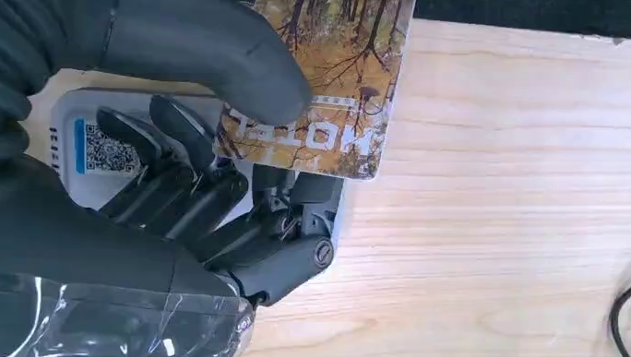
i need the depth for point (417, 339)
24.8 centimetres
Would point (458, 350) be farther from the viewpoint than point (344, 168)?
Yes
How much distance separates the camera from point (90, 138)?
15.8 centimetres
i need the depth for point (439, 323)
24.7 centimetres
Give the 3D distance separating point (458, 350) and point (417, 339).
3.3 centimetres
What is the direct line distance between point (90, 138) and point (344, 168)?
11.0 centimetres
